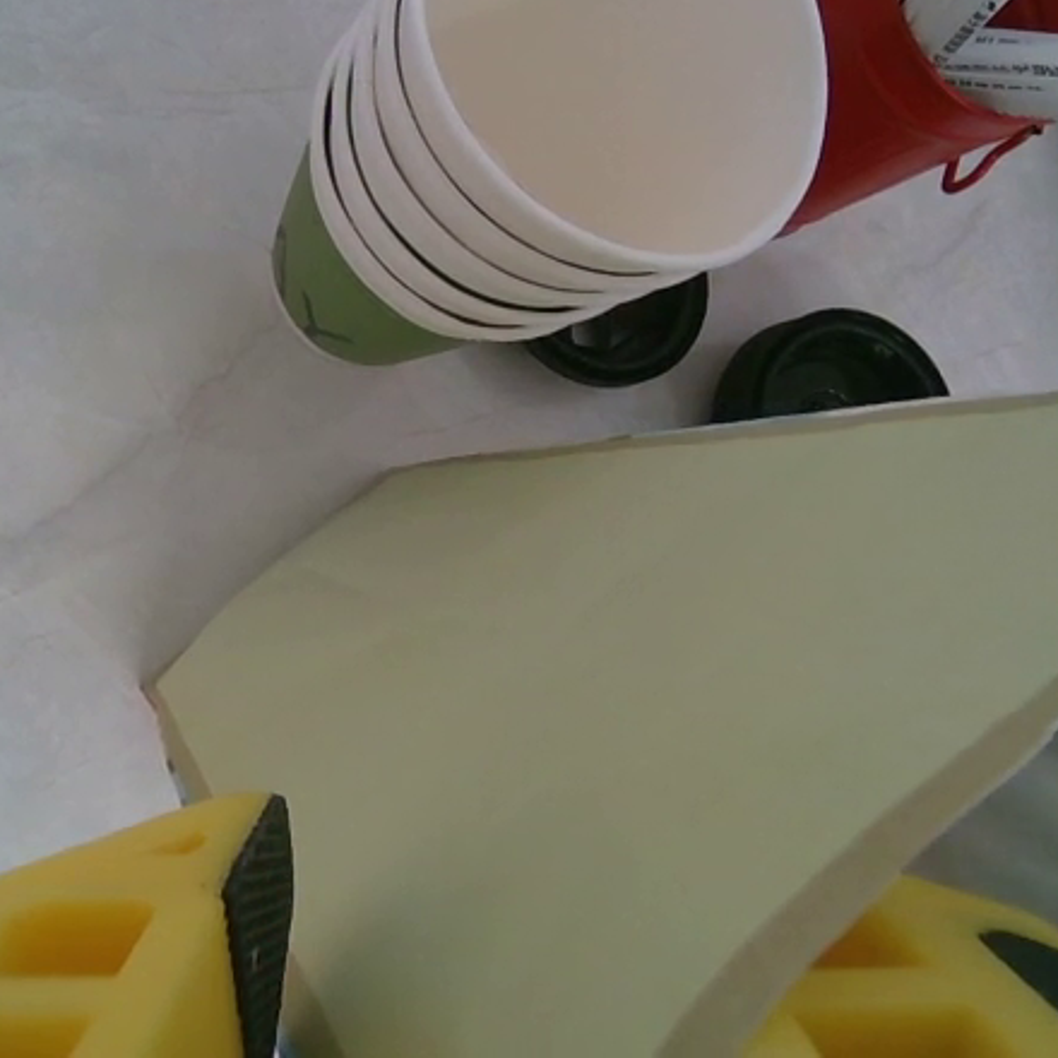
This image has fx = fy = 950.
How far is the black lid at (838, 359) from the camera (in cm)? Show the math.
True size: about 7.8 cm
Endpoints: (724, 373), (922, 349)
Size in the image = sqrt((922 - 724)^2 + (373 - 349)^2) = 199 px
Distance = focal length * true size / size in the image = 950 * 7.8 / 199 = 37.2 cm
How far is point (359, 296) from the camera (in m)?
0.238
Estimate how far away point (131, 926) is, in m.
0.069
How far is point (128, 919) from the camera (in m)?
0.069
